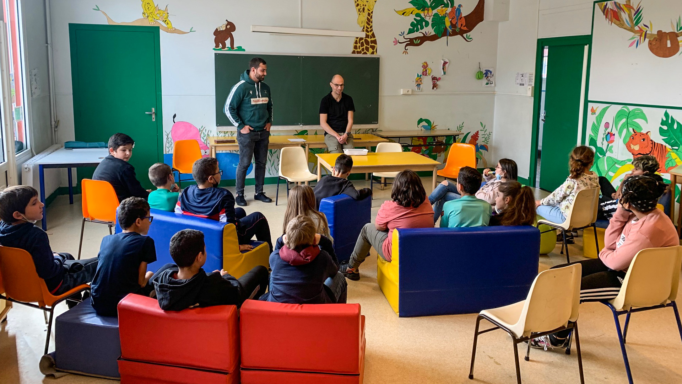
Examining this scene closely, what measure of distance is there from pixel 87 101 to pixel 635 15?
6624 millimetres

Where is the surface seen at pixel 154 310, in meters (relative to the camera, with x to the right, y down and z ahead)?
(-0.85, 0.54, 2.54)

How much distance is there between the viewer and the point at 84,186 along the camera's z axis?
4.40 meters

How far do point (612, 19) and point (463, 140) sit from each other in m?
2.90

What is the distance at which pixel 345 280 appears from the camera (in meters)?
3.28

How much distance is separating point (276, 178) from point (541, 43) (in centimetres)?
415

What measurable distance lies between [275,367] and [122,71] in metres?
5.73

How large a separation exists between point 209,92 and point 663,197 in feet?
17.9

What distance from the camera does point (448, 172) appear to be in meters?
6.82

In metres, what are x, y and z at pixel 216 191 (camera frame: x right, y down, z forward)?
(-0.87, -0.01, 3.88)

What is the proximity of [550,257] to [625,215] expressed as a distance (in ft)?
5.60

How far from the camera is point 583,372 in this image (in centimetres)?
303

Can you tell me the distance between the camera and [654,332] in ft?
11.5

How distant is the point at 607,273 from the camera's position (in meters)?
3.15

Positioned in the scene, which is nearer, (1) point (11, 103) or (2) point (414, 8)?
(1) point (11, 103)

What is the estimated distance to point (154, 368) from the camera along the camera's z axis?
8.59ft

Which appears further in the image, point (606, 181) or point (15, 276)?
point (606, 181)

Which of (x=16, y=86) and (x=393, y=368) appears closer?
(x=393, y=368)

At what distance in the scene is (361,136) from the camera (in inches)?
308

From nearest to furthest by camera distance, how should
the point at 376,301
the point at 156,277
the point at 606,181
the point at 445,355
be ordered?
the point at 156,277 < the point at 445,355 < the point at 376,301 < the point at 606,181

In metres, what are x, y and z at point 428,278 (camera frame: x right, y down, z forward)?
(0.56, 0.55, 3.54)

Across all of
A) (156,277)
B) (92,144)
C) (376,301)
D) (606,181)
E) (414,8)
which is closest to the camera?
(156,277)

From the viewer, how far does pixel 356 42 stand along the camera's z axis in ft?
26.0
